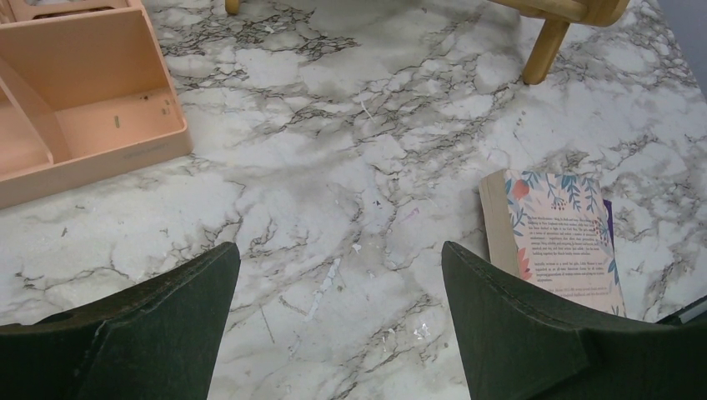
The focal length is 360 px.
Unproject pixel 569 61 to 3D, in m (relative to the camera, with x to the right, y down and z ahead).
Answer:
(0.283, -0.190, 0.475)

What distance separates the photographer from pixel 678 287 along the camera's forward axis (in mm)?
432

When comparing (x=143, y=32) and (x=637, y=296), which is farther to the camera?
(x=637, y=296)

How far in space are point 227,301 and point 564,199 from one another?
0.327 metres

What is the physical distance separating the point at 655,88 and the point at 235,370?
2.147ft

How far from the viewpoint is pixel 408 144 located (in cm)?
36.2

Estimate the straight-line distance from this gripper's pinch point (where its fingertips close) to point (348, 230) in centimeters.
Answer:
17.0

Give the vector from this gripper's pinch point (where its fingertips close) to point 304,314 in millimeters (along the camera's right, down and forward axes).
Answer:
(-35, 70, 141)

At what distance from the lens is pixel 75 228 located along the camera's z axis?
255mm

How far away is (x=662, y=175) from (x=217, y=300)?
1.906 ft

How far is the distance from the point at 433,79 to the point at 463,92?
3.8 cm

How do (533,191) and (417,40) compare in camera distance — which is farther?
(417,40)

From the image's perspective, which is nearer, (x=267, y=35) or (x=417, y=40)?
(x=267, y=35)

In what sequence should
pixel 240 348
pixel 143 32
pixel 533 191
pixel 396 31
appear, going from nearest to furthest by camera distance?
pixel 143 32 → pixel 240 348 → pixel 533 191 → pixel 396 31

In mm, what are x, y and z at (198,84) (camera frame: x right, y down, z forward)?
(-136, -103, 309)

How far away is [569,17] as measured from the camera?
0.361 m

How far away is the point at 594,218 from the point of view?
353mm

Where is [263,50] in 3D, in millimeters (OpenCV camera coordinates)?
(-87, -144, 337)

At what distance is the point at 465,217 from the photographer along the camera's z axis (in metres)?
0.362

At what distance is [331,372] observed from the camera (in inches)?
11.23

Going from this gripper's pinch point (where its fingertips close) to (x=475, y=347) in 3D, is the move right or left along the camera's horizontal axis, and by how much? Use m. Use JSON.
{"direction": "right", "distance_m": 0.043}

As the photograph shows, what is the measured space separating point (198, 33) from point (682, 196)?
0.617 m

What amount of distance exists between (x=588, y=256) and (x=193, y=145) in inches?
14.40

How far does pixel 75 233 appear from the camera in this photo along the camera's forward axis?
25.4cm

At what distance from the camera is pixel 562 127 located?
43.9 centimetres

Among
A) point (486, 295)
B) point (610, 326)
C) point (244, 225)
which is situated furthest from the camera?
point (244, 225)

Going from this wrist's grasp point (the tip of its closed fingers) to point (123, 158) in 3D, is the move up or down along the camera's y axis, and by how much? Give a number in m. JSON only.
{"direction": "up", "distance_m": 0.051}
